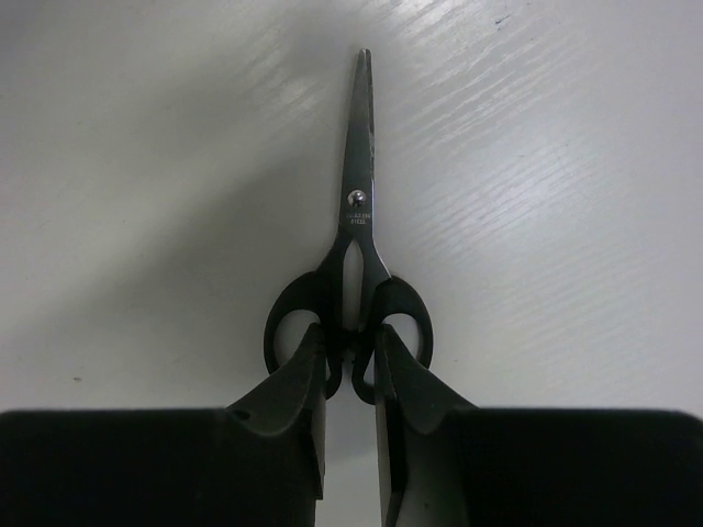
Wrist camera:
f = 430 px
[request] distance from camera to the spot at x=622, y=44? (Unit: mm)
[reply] 116 mm
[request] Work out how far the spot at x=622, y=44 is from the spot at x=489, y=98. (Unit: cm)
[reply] 3.8 cm
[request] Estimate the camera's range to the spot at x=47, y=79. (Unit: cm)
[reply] 11.4 cm
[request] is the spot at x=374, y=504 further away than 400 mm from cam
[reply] no
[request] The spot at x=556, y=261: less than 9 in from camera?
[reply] yes
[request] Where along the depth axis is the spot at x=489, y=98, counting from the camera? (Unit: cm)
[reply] 12.1 cm
